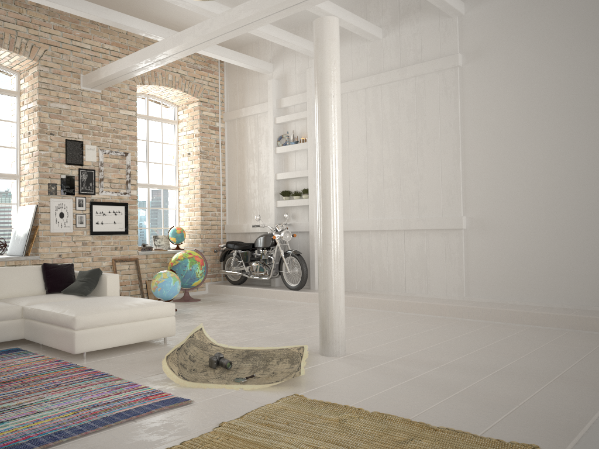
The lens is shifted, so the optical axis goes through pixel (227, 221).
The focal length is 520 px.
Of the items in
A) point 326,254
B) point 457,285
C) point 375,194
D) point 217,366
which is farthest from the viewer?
point 375,194

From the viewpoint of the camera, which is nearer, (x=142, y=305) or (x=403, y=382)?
(x=403, y=382)

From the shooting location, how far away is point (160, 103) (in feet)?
33.5

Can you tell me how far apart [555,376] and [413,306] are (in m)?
3.09

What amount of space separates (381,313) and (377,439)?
4590 mm

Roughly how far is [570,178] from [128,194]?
6.31 meters

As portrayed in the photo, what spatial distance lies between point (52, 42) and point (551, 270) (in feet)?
24.9

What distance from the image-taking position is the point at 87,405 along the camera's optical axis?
344cm

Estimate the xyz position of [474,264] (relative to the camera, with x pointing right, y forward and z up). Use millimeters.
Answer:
(3342, 7055, -578)

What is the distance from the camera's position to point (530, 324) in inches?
238

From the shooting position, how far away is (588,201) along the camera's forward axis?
6.14 meters

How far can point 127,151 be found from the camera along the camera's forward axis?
28.9 ft

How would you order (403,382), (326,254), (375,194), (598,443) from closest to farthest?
1. (598,443)
2. (403,382)
3. (326,254)
4. (375,194)

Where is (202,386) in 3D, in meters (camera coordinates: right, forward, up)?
(-0.18, 3.83, -1.21)

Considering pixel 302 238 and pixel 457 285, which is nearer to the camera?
pixel 457 285

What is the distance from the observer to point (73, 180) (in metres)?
8.10

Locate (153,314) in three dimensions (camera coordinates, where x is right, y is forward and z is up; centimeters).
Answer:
(-74, 520, -93)

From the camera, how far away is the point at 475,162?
706cm

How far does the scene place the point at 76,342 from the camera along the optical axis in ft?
15.2

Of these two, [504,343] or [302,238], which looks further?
[302,238]

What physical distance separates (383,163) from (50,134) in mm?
5084

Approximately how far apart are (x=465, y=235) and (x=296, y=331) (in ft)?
9.70

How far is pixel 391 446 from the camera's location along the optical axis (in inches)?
106
